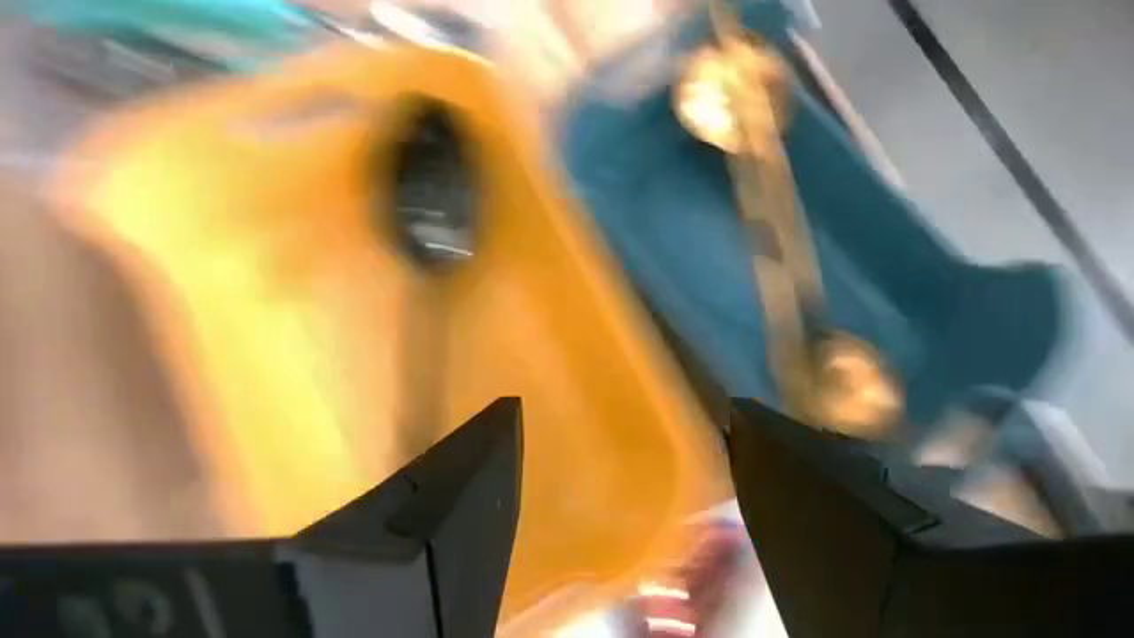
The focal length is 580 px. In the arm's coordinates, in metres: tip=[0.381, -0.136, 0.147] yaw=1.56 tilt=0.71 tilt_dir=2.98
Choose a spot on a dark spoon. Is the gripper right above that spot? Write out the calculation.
Dark spoon: at (426, 186)
Where the gripper would land: (558, 477)
Gap right in the picture ≈ -0.060 m
Gap up in the picture ≈ 0.109 m
Picture right, in the arm's axes = (cos(yaw), sin(yaw)) = (cos(1.56), sin(1.56)) = (0.011, 1.000)
Picture up, in the arm's axes = (-sin(yaw), cos(yaw)) = (-1.000, 0.011)
Move = gap right × picture right + gap up × picture up = -0.060 × (0.011, 1.000) + 0.109 × (-1.000, 0.011) = (-0.110, -0.059) m
Target = tip + move = (0.381, -0.136) + (-0.110, -0.059) = (0.271, -0.195) m
Distance to move = √((-0.110)² + (-0.059)²) = 0.125 m
Lined up (within 0.02 m)? 0.125 ≥ 0.02, so no
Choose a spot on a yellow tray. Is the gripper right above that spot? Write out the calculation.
Yellow tray: at (266, 319)
Where the gripper would land: (558, 477)
Gap right in the picture ≈ -0.130 m
Gap up in the picture ≈ 0.064 m
Picture right, in the arm's axes = (cos(yaw), sin(yaw)) = (cos(1.56), sin(1.56)) = (0.011, 1.000)
Picture up, in the arm's axes = (-sin(yaw), cos(yaw)) = (-1.000, 0.011)
Move = gap right × picture right + gap up × picture up = -0.130 × (0.011, 1.000) + 0.064 × (-1.000, 0.011) = (-0.065, -0.129) m
Target = tip + move = (0.381, -0.136) + (-0.065, -0.129) = (0.316, -0.265) m
Distance to move = √((-0.065)² + (-0.129)²) = 0.144 m
Lined up (within 0.02 m)? 0.144 ≥ 0.02, so no
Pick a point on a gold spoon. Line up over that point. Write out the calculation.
Gold spoon: at (769, 195)
Where the gripper would land: (558, 477)
Gap right in the picture ≈ 0.105 m
Gap up in the picture ≈ 0.140 m
Picture right, in the arm's axes = (cos(yaw), sin(yaw)) = (cos(1.56), sin(1.56)) = (0.011, 1.000)
Picture up, in the arm's axes = (-sin(yaw), cos(yaw)) = (-1.000, 0.011)
Move = gap right × picture right + gap up × picture up = 0.105 × (0.011, 1.000) + 0.140 × (-1.000, 0.011) = (-0.139, 0.107) m
Target = tip + move = (0.381, -0.136) + (-0.139, 0.107) = (0.242, -0.029) m
Distance to move = √((-0.139)² + 0.107²) = 0.175 m
Lined up before moving (within 0.02 m)? 0.175 ≥ 0.02, so no
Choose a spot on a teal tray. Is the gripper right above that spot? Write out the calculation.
Teal tray: at (922, 266)
Where the gripper would land: (558, 477)
Gap right in the picture ≈ 0.168 m
Gap up in the picture ≈ 0.096 m
Picture right, in the arm's axes = (cos(yaw), sin(yaw)) = (cos(1.56), sin(1.56)) = (0.011, 1.000)
Picture up, in the arm's axes = (-sin(yaw), cos(yaw)) = (-1.000, 0.011)
Move = gap right × picture right + gap up × picture up = 0.168 × (0.011, 1.000) + 0.096 × (-1.000, 0.011) = (-0.094, 0.169) m
Target = tip + move = (0.381, -0.136) + (-0.094, 0.169) = (0.287, 0.033) m
Distance to move = √((-0.094)² + 0.169²) = 0.193 m
Lined up (within 0.02 m)? 0.193 ≥ 0.02, so no
